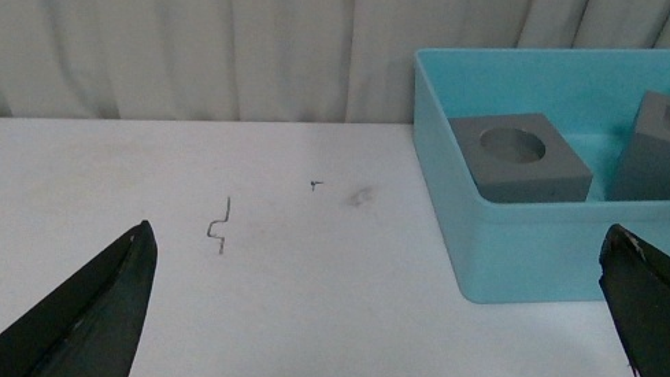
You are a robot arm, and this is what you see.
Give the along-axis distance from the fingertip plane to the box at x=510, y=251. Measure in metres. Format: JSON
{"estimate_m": 0.193}
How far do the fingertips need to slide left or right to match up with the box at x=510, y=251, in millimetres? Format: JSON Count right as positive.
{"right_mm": 120}
